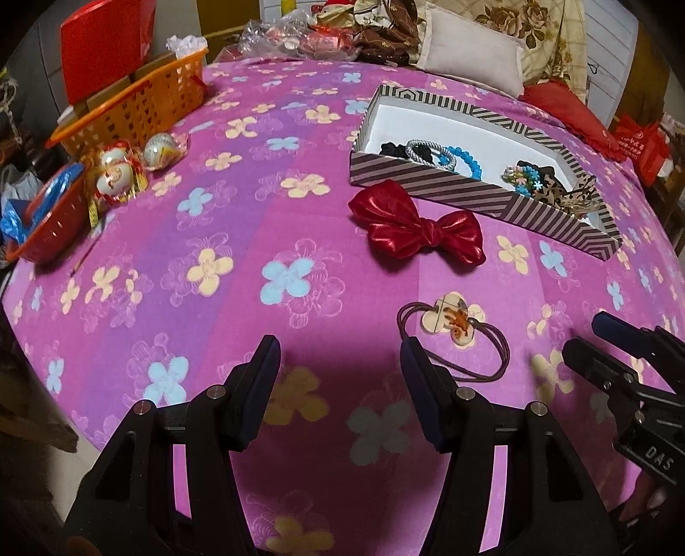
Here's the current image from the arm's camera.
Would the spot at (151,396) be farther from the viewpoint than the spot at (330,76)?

no

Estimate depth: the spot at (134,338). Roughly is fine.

0.15 metres

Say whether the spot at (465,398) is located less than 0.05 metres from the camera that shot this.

no

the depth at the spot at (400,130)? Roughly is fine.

0.29 metres

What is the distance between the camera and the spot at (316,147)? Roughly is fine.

0.27 metres

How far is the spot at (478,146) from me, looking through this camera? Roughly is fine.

0.29 metres

